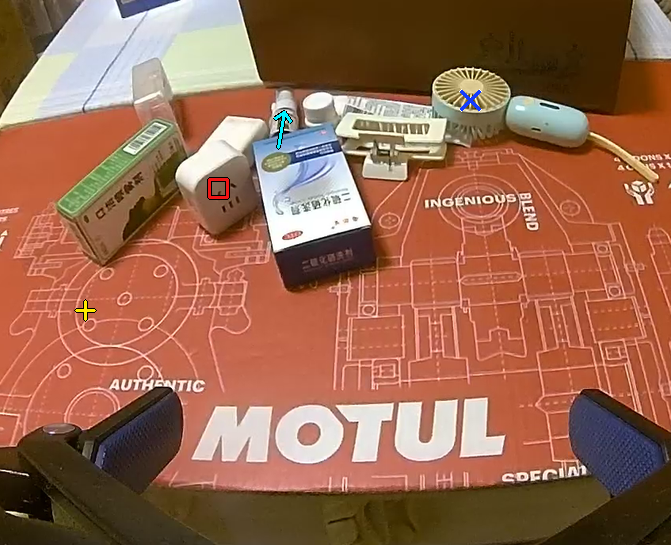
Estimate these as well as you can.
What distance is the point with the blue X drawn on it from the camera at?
Approx. 44.0 centimetres
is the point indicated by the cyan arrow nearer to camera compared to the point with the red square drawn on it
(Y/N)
N
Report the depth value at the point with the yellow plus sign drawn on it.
Approx. 41.6 centimetres
